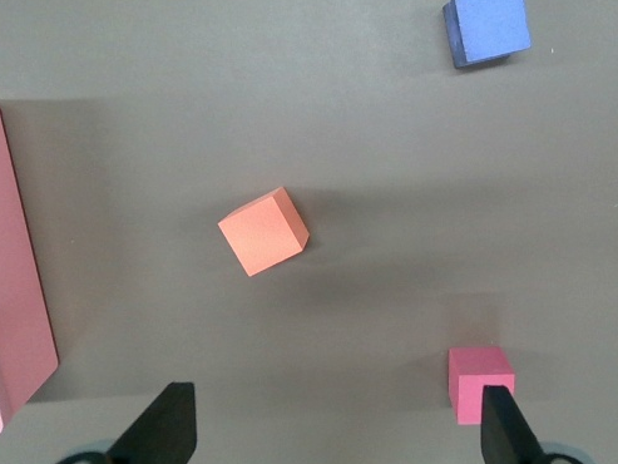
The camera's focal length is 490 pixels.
Query: Is the resting block located at [265, 231] still farther away than 0.2 m along the line the tool tip is pointing? Yes or no?
Result: yes
Query: Is the blue block located at [485, 19] still farther away than 0.4 m along the line the tool tip is pointing? Yes or no?
Result: no
Query: how far left or right do the fingers have to go to be in line with the blue block located at [485, 19]
(Unit: m) Count right as positive.
Result: +0.110
Query: Where is the resting block located at [265, 231] left-right relative to the gripper fingers, and how far, in m? Use signs: + is right.
Result: -0.091
